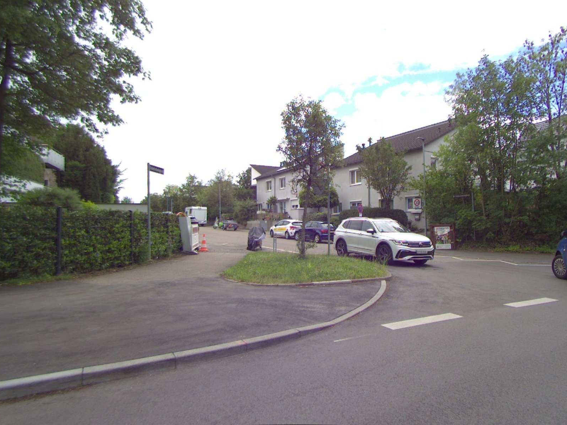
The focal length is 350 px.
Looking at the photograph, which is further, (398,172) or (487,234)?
(398,172)

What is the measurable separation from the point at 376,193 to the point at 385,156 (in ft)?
18.1

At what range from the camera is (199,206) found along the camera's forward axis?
4980cm

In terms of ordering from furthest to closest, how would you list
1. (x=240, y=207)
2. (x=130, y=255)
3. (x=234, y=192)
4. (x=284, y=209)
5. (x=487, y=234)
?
(x=234, y=192)
(x=240, y=207)
(x=284, y=209)
(x=487, y=234)
(x=130, y=255)

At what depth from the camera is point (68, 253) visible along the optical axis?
26.1 ft

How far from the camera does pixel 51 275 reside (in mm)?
7489

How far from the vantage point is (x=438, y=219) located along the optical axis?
19.6 metres

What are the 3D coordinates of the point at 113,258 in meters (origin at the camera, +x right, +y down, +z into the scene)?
(-4.52, 1.18, 9.48)

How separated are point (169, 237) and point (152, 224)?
157 cm

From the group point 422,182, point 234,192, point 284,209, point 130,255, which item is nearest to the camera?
point 130,255

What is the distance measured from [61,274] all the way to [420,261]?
1105 centimetres

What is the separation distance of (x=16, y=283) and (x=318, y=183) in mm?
8274

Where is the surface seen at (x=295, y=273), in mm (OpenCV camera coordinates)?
(264, 1322, 7834)

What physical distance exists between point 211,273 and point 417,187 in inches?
629

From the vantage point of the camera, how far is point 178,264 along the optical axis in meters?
10.1

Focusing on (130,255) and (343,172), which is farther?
(343,172)

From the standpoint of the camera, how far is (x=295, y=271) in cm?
836

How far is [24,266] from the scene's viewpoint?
7.34 metres

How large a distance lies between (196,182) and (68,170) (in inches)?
1328

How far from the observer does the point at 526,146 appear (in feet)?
52.1

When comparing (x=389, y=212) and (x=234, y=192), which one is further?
(x=234, y=192)

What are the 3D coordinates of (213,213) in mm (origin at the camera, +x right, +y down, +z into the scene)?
(-10354, 176, 52480)

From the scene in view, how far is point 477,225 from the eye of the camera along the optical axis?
19362 mm
